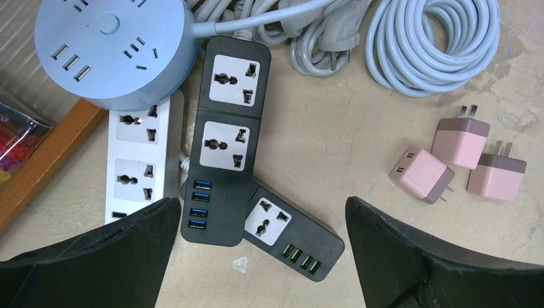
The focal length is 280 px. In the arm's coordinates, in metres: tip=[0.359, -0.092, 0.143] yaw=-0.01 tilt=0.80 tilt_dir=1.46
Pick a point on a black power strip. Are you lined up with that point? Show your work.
Black power strip: pixel (237, 63)
Going straight down, the gripper lands at: (255, 180)
Offset right in the image ≈ -0.016 m
Offset up in the image ≈ 0.092 m
Image right, in the arm's axes = (cos(yaw), sin(yaw)) = (cos(-0.01), sin(-0.01)) = (1.000, -0.010)
Image up, in the arm's axes = (-sin(yaw), cos(yaw)) = (0.010, 1.000)
Move = offset right × image right + offset up × image up = -0.016 × (1.000, -0.010) + 0.092 × (0.010, 1.000) = (-0.015, 0.092) m
New position = tip + move = (0.359, -0.092) + (-0.015, 0.092) = (0.344, 0.000) m
Distance to move = √((-0.015)² + 0.092²) = 0.093 m
Lined up (within 0.02 m)? 0.093 ≥ 0.02, so no
